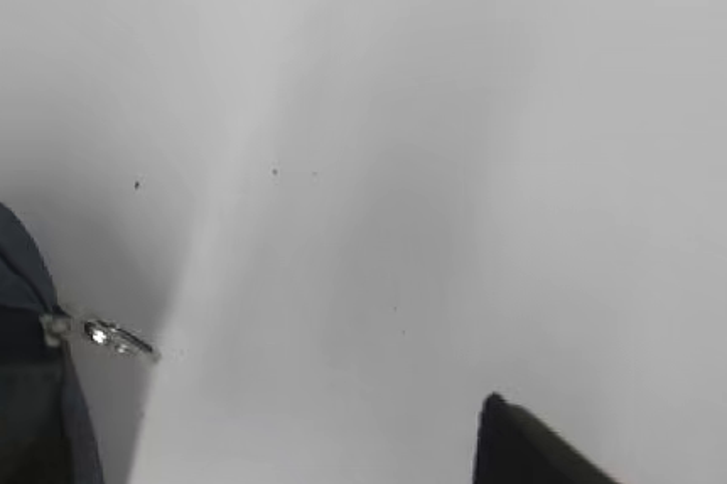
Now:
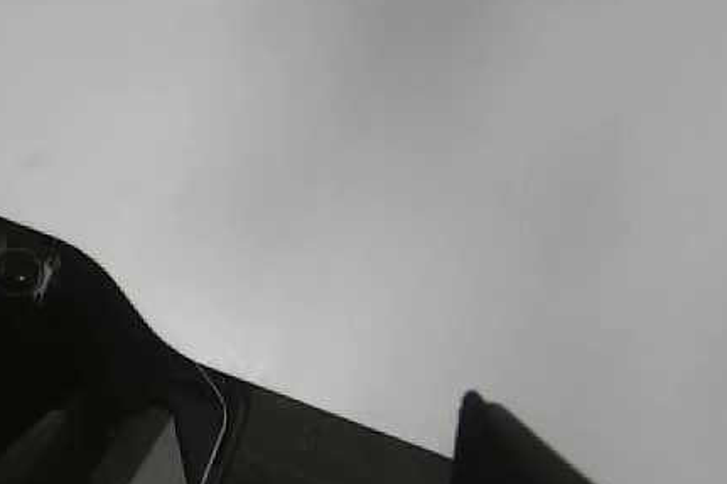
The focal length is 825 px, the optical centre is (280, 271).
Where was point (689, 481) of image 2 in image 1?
out of view
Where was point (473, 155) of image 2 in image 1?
out of view
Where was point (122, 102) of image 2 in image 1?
out of view
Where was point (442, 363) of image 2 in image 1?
out of view
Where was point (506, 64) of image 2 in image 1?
out of view
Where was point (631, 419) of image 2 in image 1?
out of view
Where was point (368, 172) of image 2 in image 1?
out of view
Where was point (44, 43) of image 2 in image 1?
out of view
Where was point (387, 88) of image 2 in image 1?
out of view
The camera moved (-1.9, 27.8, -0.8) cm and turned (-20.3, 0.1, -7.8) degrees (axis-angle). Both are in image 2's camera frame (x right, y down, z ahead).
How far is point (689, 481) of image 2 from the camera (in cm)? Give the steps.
Match in image 1: out of view, so can't triangulate
Depth by eye ~ 29.8 cm
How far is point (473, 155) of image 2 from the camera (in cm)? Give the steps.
Match in image 1: out of view, so can't triangulate
Depth by eye ~ 29.4 cm
